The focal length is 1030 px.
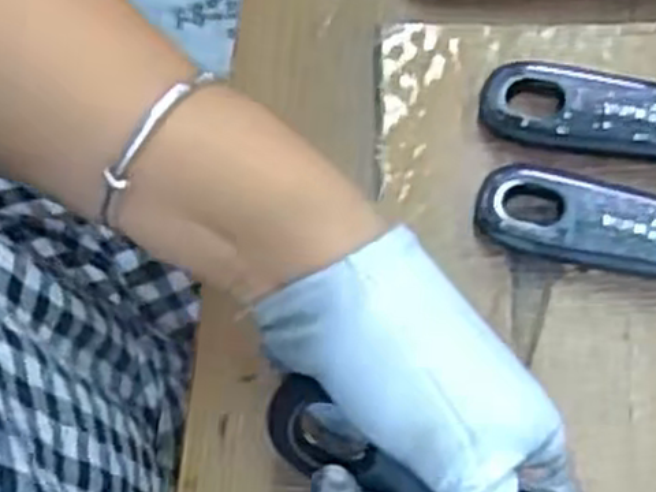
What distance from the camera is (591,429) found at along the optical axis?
365 millimetres

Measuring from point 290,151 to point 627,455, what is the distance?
0.164m

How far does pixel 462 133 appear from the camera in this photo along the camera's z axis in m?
0.410

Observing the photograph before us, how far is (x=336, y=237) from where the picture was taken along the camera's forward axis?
0.989 feet

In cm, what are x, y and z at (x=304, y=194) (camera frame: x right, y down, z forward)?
(-0.6, -1.5, 30.8)

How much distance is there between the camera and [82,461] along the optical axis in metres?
0.300

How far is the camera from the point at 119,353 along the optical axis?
38.6 centimetres

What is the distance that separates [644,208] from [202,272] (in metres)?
0.162

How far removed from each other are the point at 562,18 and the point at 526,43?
1.8cm

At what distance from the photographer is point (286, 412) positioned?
0.326 metres

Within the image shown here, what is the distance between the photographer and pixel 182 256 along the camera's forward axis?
0.332 metres

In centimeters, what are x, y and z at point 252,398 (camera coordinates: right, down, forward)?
(-2.7, 5.7, 38.9)

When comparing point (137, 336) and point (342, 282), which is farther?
point (137, 336)

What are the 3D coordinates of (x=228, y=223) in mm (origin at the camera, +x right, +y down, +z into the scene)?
(-29, -7, 318)

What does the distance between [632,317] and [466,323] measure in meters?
0.097

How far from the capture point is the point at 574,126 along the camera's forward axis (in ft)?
1.284

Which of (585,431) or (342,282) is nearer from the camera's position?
(342,282)

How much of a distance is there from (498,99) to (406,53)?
44 millimetres

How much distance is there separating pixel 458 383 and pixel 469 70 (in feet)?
0.543

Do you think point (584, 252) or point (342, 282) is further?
point (584, 252)

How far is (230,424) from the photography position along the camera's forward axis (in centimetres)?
38.8
